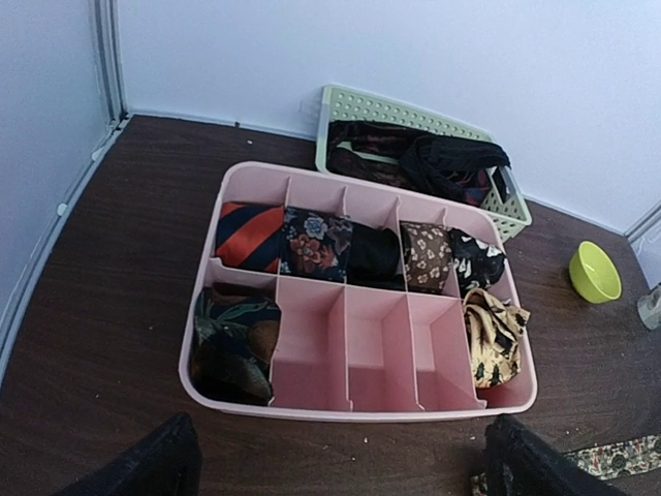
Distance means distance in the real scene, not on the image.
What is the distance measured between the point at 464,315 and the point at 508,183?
0.255m

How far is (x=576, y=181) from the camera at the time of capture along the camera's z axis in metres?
0.592

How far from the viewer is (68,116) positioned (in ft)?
1.131

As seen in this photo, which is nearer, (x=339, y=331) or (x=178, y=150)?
(x=339, y=331)

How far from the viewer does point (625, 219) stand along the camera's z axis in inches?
26.47

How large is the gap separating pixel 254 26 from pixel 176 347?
415 mm

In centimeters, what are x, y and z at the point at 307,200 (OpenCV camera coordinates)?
(-3.4, -6.1, 36.5)

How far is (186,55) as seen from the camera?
0.418 m

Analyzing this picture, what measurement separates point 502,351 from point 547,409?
17.5 centimetres

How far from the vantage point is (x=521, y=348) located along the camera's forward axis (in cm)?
30.3

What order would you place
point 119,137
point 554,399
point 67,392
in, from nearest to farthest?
point 67,392, point 554,399, point 119,137

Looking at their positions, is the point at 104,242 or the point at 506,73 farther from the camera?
the point at 506,73

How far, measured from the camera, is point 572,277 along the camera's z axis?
1.600ft

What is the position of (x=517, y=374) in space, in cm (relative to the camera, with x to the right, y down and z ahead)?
(17.6, 11.4, 29.9)

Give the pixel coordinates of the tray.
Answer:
(351,408)

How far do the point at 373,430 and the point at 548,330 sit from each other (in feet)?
0.999

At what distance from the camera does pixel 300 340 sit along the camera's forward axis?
1.082ft

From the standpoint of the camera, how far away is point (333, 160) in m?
0.465
